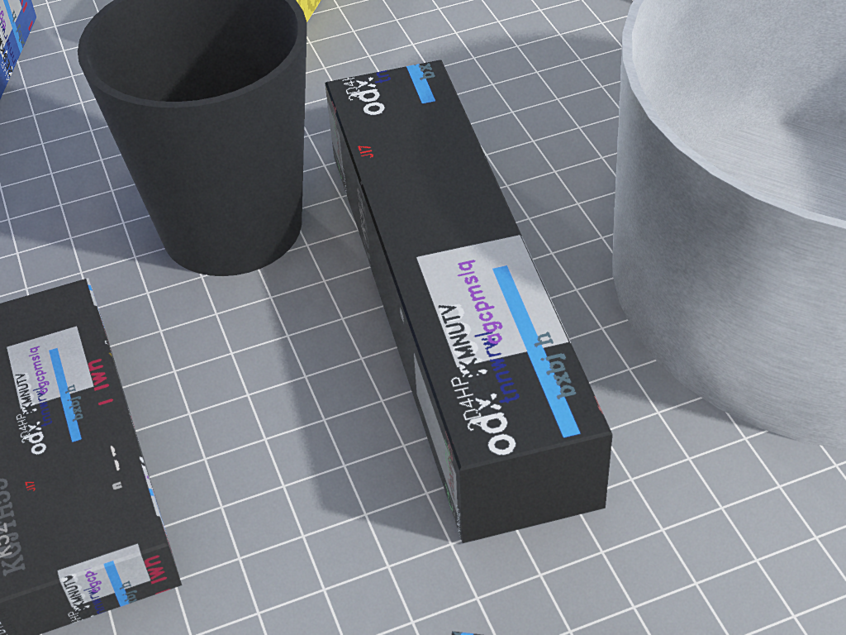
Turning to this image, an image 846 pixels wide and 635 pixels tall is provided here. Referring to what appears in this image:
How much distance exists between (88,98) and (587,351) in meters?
0.252

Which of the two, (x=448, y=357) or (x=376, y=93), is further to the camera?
(x=376, y=93)

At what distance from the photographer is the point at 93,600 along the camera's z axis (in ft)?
1.268

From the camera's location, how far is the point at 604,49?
573 mm

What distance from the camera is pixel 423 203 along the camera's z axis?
45.2 centimetres

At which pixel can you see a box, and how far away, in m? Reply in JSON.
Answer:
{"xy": [467, 307], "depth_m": 0.418}

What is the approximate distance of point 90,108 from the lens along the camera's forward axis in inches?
22.06

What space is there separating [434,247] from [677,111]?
12.2cm

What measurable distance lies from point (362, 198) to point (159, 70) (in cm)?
9.1

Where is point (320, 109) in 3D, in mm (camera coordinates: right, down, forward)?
(-43, -87, 553)

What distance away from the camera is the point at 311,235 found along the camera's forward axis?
0.501 metres

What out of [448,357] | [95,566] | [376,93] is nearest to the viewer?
[95,566]

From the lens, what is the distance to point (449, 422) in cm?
38.7

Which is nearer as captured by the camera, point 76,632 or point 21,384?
point 76,632

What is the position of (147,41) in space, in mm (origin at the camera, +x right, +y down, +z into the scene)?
(-99, -99, 473)

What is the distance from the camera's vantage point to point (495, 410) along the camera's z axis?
389 mm

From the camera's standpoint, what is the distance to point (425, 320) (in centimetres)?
41.5

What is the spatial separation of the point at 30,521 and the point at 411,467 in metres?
0.118
